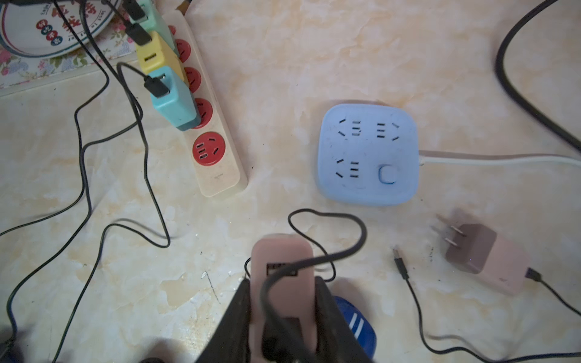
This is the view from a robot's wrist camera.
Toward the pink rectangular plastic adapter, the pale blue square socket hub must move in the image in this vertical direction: down.
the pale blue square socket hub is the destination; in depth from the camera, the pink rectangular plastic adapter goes farther
